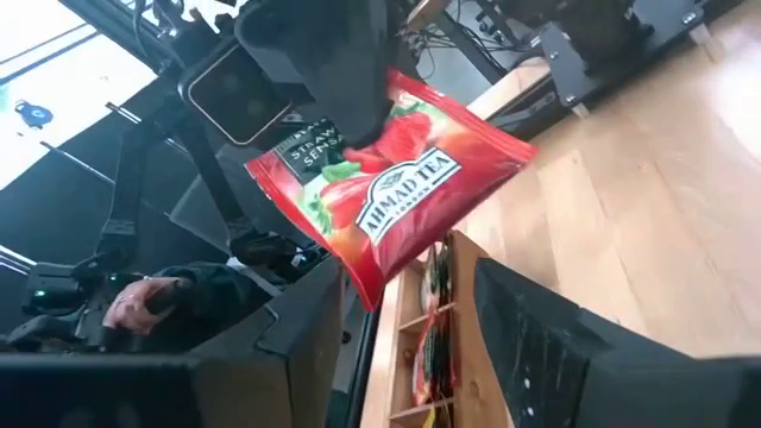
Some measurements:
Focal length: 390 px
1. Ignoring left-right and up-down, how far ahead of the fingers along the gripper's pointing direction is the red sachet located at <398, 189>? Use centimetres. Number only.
1.4
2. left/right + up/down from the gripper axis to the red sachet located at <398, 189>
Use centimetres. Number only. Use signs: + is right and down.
[-0.5, -2.2]
